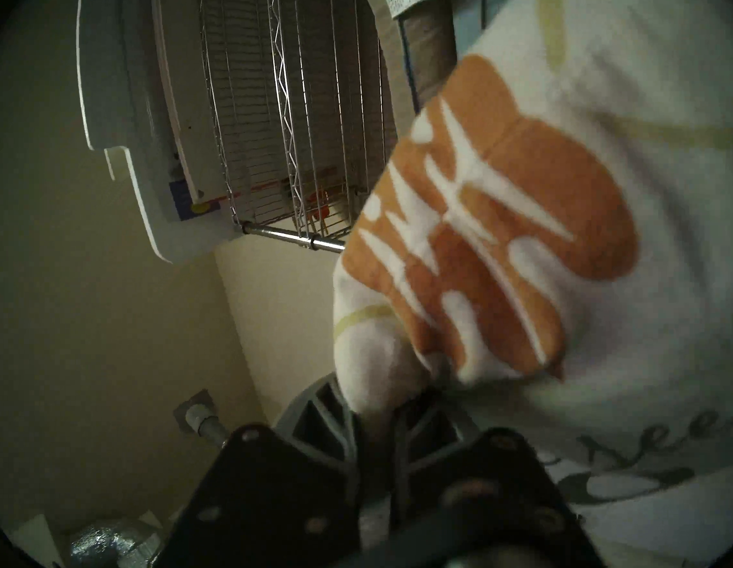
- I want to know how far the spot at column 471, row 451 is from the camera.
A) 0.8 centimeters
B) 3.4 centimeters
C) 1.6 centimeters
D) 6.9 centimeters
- D
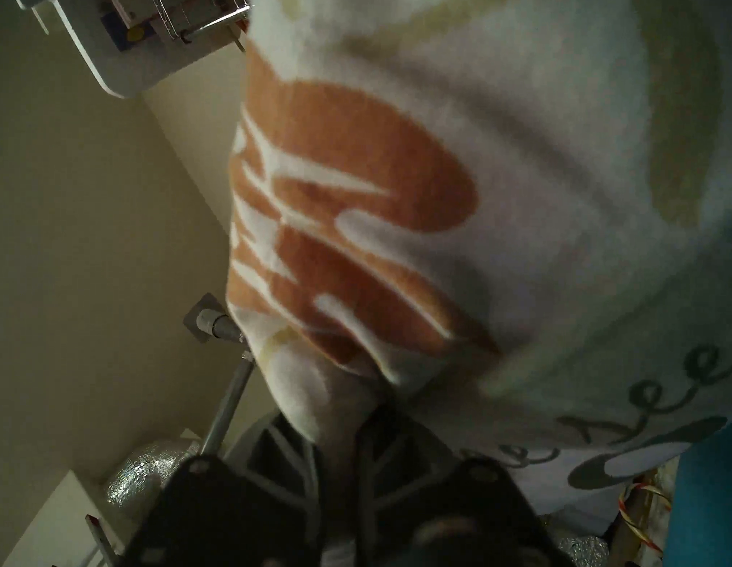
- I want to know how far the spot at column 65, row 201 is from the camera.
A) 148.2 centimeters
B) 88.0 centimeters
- A
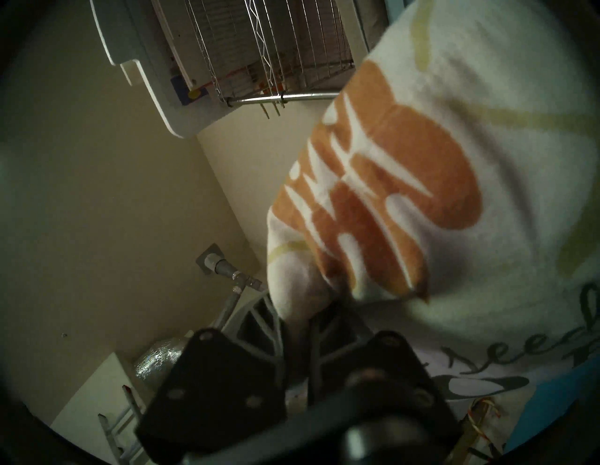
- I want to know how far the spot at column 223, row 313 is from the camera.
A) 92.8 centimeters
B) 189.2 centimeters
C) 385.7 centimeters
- B
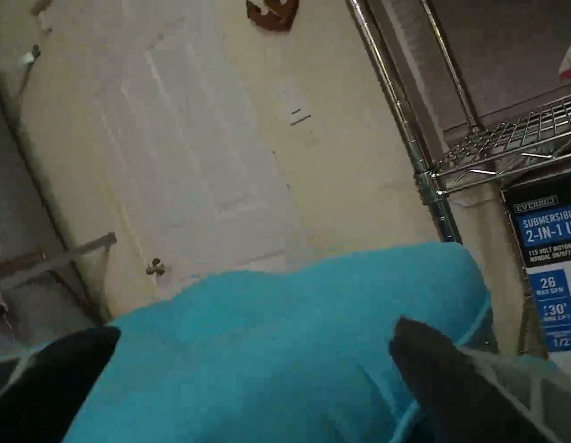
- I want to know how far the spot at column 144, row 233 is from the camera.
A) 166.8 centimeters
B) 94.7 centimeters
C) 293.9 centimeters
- A
